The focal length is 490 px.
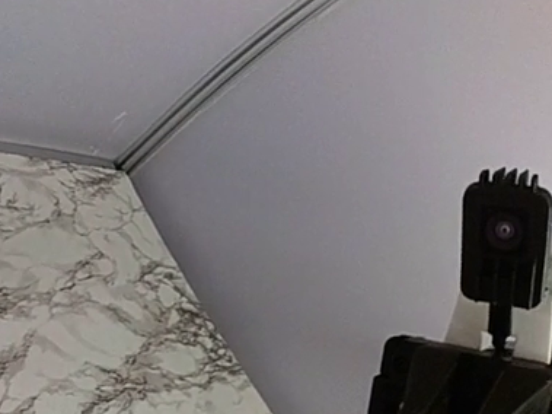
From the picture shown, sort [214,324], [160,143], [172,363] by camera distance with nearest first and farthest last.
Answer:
[172,363] < [214,324] < [160,143]

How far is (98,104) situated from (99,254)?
0.241m

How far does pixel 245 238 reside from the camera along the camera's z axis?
844 millimetres

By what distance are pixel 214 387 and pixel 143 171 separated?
1.456 feet

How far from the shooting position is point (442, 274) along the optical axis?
0.717 metres

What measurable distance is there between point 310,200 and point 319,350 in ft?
0.807

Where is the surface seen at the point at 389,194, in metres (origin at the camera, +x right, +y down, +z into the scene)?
(0.177, -0.021, 0.759)

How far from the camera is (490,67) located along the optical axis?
71.7 centimetres

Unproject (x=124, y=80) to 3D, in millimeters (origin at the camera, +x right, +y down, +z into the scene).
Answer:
(-243, -201, 748)

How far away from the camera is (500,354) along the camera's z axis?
18.1 centimetres

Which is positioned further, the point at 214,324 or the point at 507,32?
the point at 214,324

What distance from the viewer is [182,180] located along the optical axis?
35.51 inches

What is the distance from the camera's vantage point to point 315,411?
77.2 centimetres

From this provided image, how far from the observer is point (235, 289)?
843 millimetres

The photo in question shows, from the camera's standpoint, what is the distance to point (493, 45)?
0.718 metres

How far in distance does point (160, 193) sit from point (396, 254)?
1.479 ft

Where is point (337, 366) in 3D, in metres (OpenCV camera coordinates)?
(0.096, 0.258, 0.765)

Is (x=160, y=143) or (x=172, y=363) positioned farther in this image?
(x=160, y=143)

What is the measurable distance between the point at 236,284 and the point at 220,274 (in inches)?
1.40

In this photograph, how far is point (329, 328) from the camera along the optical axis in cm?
77.6

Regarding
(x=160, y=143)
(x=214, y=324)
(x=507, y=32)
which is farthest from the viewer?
(x=160, y=143)

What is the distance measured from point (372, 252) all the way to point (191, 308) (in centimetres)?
30.7

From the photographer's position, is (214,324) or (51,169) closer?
(51,169)
